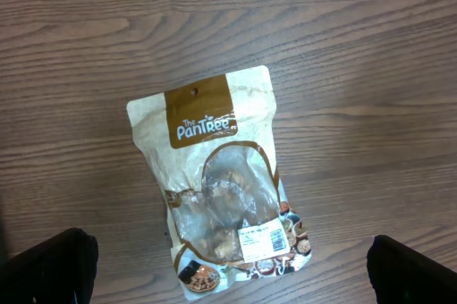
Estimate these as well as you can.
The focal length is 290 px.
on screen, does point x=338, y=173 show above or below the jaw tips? Point x=338, y=173 appears above the jaw tips in the image.
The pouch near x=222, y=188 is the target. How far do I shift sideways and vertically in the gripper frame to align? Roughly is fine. Move 1 cm left and 10 cm down.
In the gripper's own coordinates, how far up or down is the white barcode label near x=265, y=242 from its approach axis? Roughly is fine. Move 15 cm down.
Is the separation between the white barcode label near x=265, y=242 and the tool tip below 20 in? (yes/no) yes
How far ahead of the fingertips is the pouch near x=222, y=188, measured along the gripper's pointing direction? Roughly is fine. About 18 cm, forward only.
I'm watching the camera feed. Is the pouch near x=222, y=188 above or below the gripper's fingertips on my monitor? The pouch near x=222, y=188 appears above the gripper's fingertips in the image.
